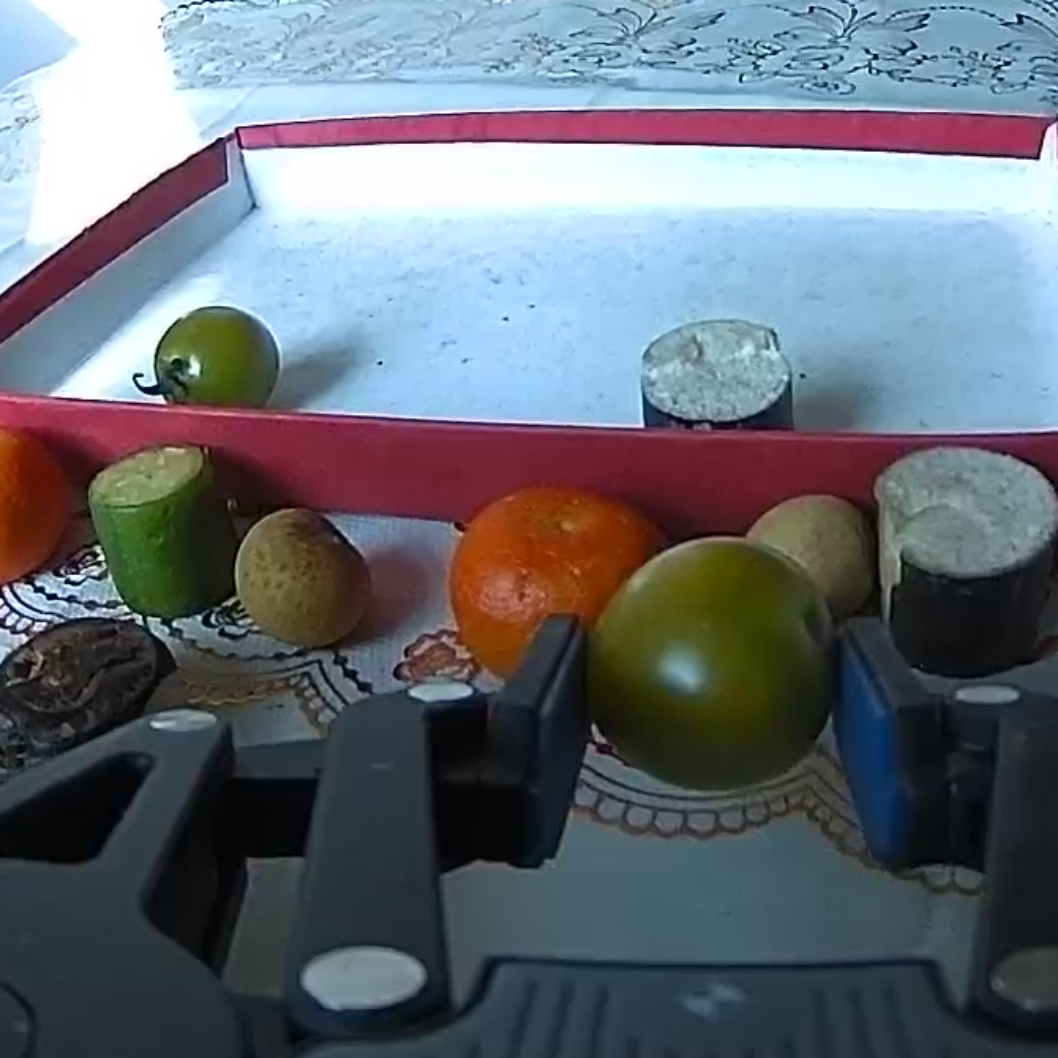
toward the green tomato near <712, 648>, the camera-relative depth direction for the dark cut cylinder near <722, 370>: closer
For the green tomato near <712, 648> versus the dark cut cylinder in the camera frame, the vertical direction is down.
